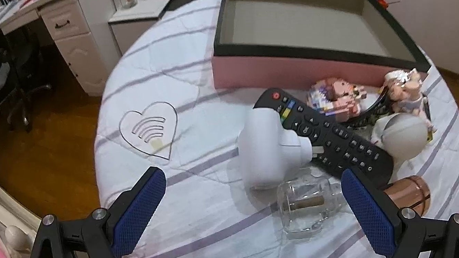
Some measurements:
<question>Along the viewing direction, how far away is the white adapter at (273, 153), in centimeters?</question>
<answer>~14.3 centimeters</answer>
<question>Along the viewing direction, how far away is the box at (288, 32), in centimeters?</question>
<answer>~30.1 centimeters</answer>
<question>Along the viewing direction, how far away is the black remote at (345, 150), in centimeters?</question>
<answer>~17.7 centimeters</answer>
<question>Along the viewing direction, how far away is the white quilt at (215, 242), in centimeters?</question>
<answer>~13.8 centimeters</answer>
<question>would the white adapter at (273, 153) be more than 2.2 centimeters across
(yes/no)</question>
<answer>yes</answer>
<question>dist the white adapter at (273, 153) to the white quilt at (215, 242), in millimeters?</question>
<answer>~83 millimeters</answer>
